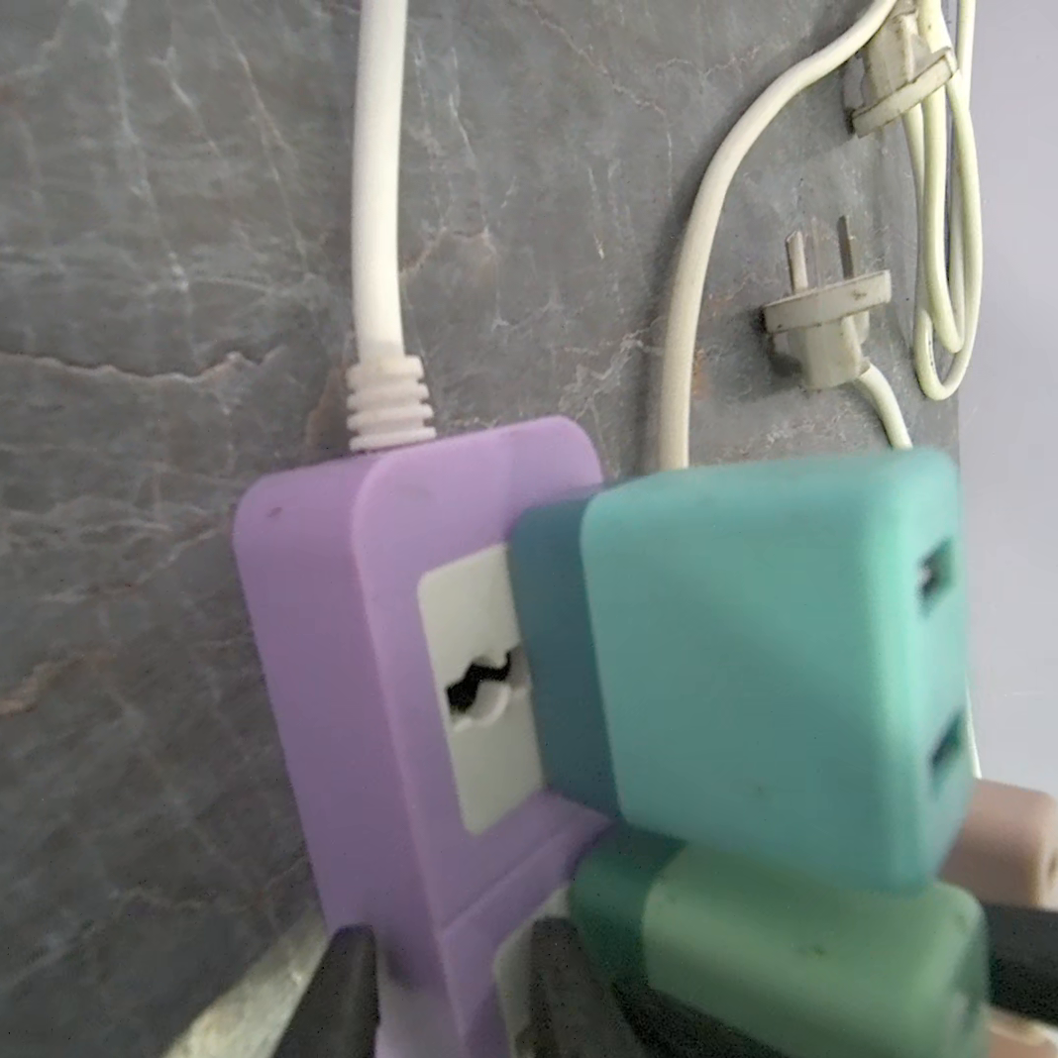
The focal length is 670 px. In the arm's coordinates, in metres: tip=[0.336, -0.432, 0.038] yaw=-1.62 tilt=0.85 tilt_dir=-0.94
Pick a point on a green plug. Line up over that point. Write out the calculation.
Green plug: at (793, 989)
Spot straight below the gripper: (432, 970)
Offset right in the picture ≈ 0.017 m
Offset up in the picture ≈ 0.008 m, after correcting for the viewing angle (in raw pixels, the point is below the landing spot)
Picture right, in the arm's axes = (cos(yaw), sin(yaw)) = (cos(-1.62), sin(-1.62)) = (-0.049, -0.999)
Picture up, in the arm's axes = (-sin(yaw), cos(yaw)) = (0.999, -0.049)
Move = offset right * picture right + offset up * picture up = 0.017 * (-0.049, -0.999) + 0.008 * (0.999, -0.049) = (0.007, -0.017) m
New position = tip + move = (0.336, -0.432) + (0.007, -0.017) = (0.343, -0.449) m
Distance to move = sqrt(0.007^2 + (-0.017)^2) = 0.018 m
Lined up before the move (within 0.02 m)? 0.018 < 0.02, so yes
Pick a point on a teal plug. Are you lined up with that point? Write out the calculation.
Teal plug: at (761, 670)
Spot straight below the gripper: (432, 970)
Offset right in the picture ≈ 0.007 m
Offset up in the picture ≈ 0.042 m
Picture right, in the arm's axes = (cos(yaw), sin(yaw)) = (cos(-1.62), sin(-1.62)) = (-0.049, -0.999)
Picture up, in the arm's axes = (-sin(yaw), cos(yaw)) = (0.999, -0.049)
Move = offset right * picture right + offset up * picture up = 0.007 * (-0.049, -0.999) + 0.042 * (0.999, -0.049) = (0.042, -0.009) m
New position = tip + move = (0.336, -0.432) + (0.042, -0.009) = (0.378, -0.441) m
Distance to move = sqrt(0.042^2 + (-0.009)^2) = 0.043 m
Lined up (within 0.02 m)? 0.043 >= 0.02, so no
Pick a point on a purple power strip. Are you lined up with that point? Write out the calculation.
Purple power strip: at (350, 637)
Spot straight below the gripper: (432, 970)
Offset right in the picture ≈ -0.017 m
Offset up in the picture ≈ 0.045 m
Picture right, in the arm's axes = (cos(yaw), sin(yaw)) = (cos(-1.62), sin(-1.62)) = (-0.049, -0.999)
Picture up, in the arm's axes = (-sin(yaw), cos(yaw)) = (0.999, -0.049)
Move = offset right * picture right + offset up * picture up = -0.017 * (-0.049, -0.999) + 0.045 * (0.999, -0.049) = (0.046, 0.015) m
New position = tip + move = (0.336, -0.432) + (0.046, 0.015) = (0.382, -0.417) m
Distance to move = sqrt(0.046^2 + 0.015^2) = 0.048 m
Lined up (within 0.02 m)? 0.048 >= 0.02, so no
